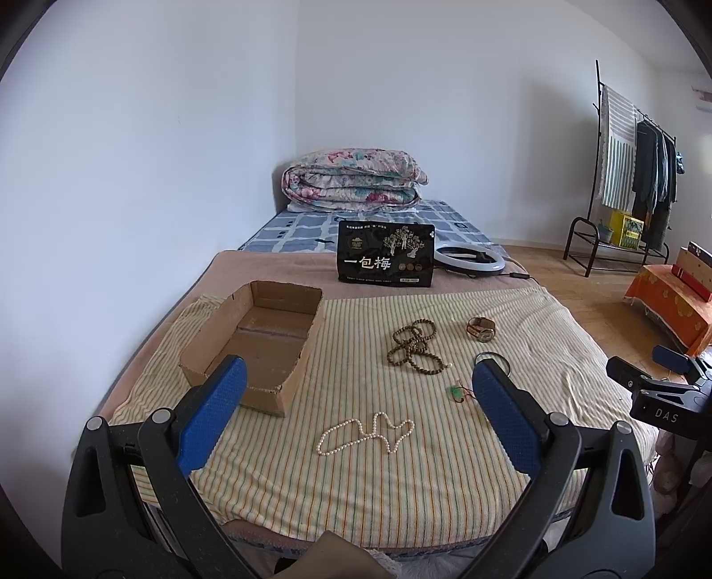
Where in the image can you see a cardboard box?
(258, 343)

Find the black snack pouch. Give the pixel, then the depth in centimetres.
(386, 259), 66.0 centimetres

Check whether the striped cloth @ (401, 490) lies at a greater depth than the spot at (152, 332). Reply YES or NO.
NO

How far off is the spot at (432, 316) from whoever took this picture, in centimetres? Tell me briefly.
Approximately 55.3 centimetres.

